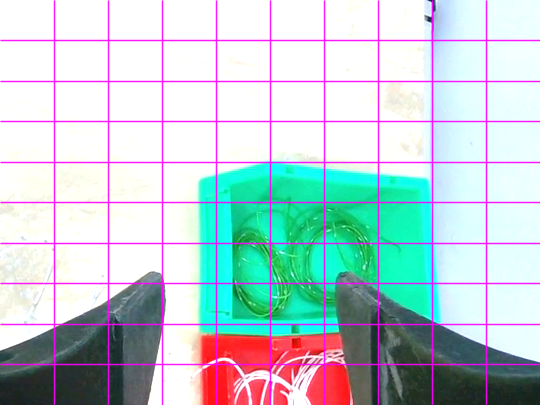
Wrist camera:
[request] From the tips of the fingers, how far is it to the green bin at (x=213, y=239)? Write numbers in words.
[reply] seventeen centimetres
